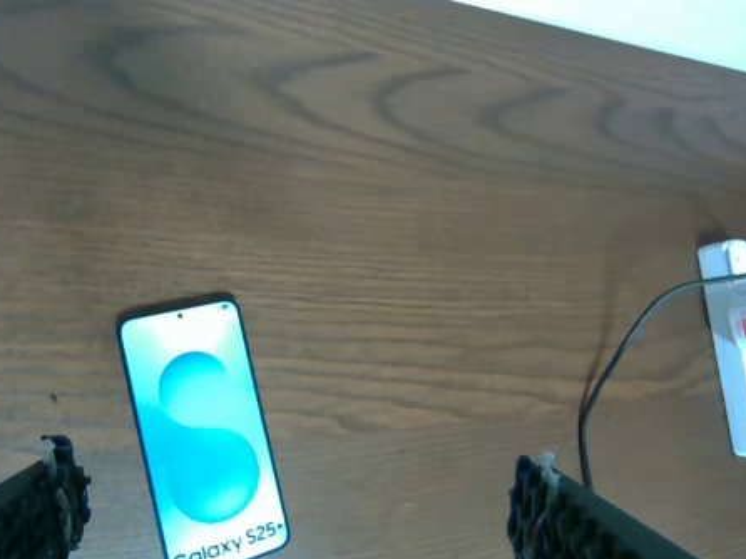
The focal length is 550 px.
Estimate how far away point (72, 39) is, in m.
0.339
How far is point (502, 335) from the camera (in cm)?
42.9
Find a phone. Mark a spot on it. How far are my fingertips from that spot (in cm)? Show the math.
Where the fingertips would meet: pixel (296, 494), depth ≈ 9.5 cm
Phone: pixel (184, 350), depth ≈ 32.5 cm
Ahead = object depth − fingertip depth = 32.5 − 9.5 = 23.0 cm
Right of the fingertips ≈ -6.9 cm
Down from the fingertips ≈ -0.5 cm
Total distance = √(ahead² + right² + down²) = √(23.0² + (-6.9)² + (-0.5)²) = 24.0 cm
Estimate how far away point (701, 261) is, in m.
0.530
